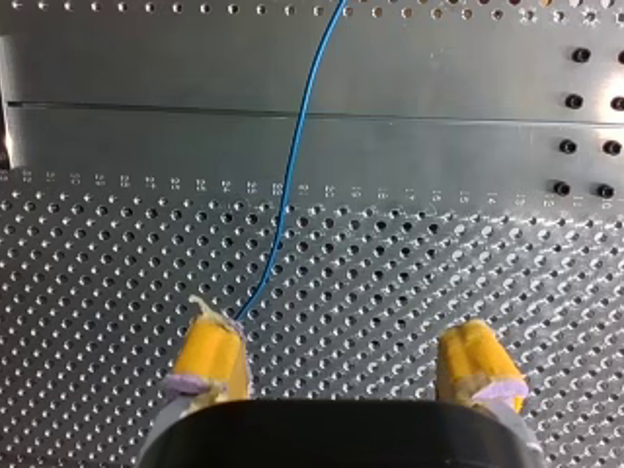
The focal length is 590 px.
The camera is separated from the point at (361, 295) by 18.1 inches.
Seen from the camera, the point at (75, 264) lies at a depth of 19.2 inches.
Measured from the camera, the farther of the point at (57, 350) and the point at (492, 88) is the point at (57, 350).
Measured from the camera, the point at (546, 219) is 16.7 inches away.
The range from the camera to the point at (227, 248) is 18.3 inches.
